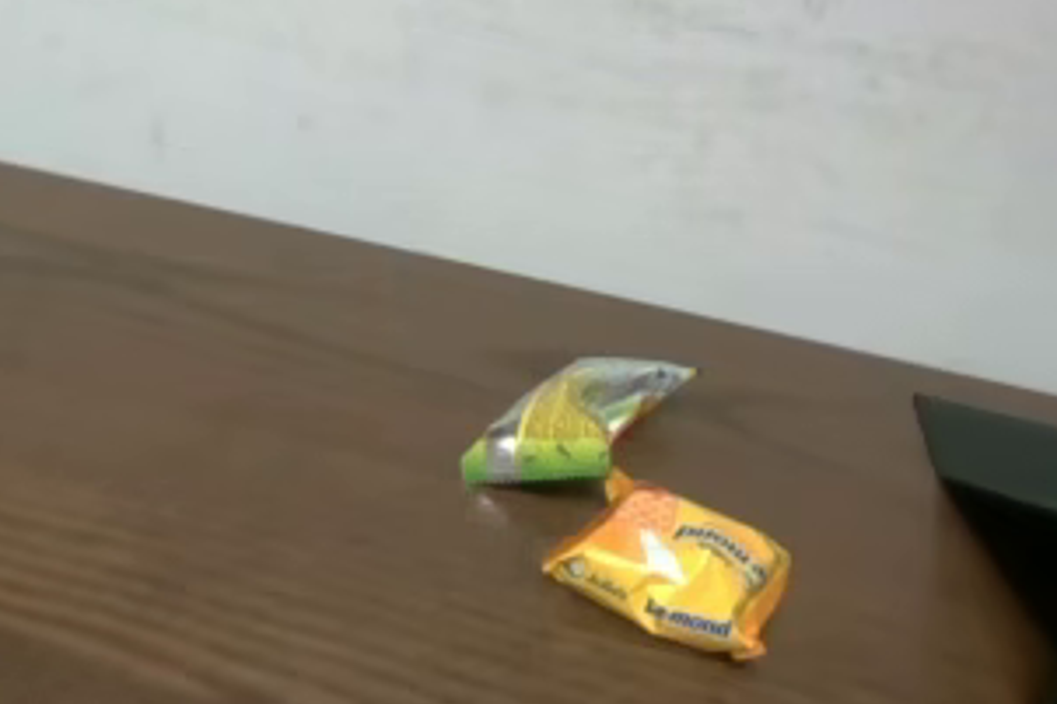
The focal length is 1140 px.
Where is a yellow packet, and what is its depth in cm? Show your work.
Position in the image: (677, 565)
Edge pixels: (585, 531), (772, 611)
Apparent size = sqrt((772 - 585)**2 + (611 - 531)**2) = 203 px
True size ~ 6.8 cm
Depth = focal length * true size / apparent size = 1140 * 6.8 / 203 = 38.2 cm
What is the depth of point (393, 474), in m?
0.444
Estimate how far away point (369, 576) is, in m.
0.389
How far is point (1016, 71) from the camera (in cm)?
55.9
